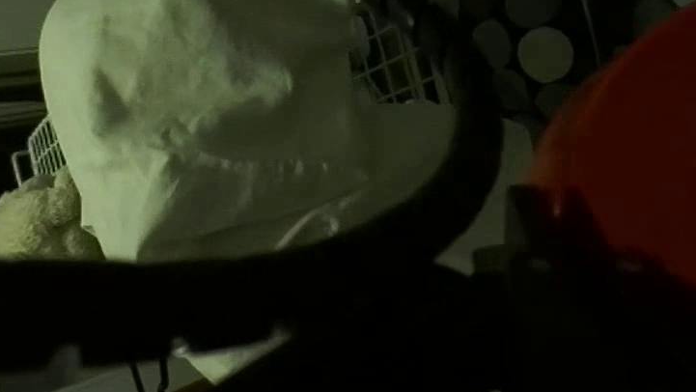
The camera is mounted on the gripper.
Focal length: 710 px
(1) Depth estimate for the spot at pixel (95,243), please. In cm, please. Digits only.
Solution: 69.4
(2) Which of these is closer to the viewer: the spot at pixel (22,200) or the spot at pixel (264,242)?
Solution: spot at pixel (264,242)
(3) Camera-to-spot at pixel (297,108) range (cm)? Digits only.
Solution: 42.1
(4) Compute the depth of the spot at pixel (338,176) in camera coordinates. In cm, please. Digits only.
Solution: 42.3
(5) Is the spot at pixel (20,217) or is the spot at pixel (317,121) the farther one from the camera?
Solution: spot at pixel (20,217)
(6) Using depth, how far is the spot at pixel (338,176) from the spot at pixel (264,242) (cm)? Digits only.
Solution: 5.7
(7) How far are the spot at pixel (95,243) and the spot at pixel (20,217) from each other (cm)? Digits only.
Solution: 6.7
